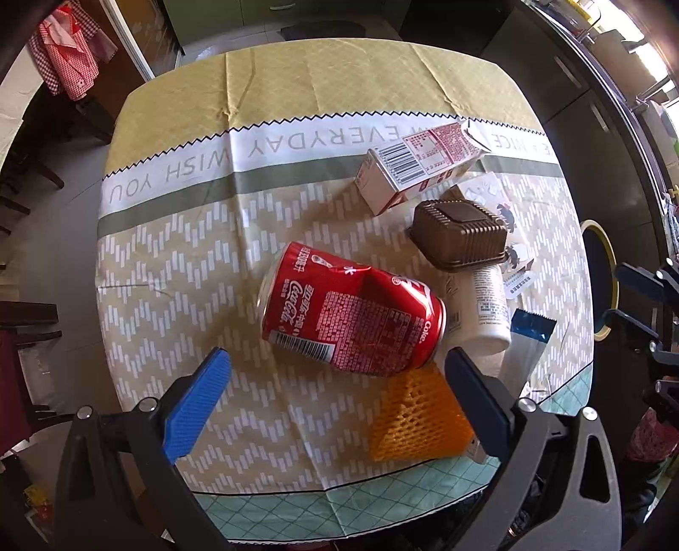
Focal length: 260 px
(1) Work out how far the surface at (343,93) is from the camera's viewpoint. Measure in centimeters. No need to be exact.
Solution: The depth of the surface at (343,93) is 22 centimeters.
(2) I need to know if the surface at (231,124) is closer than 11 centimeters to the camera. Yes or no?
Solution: no
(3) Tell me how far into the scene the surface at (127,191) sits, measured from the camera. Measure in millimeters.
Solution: From the viewpoint of this photo, the surface at (127,191) is 189 millimeters away.
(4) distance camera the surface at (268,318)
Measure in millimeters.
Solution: The distance from the camera to the surface at (268,318) is 138 millimeters.
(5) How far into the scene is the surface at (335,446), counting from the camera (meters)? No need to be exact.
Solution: Relative to the camera, the surface at (335,446) sits at a depth of 0.19 meters.
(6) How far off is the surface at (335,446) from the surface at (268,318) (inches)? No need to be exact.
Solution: The distance from the surface at (268,318) to the surface at (335,446) is 5 inches.
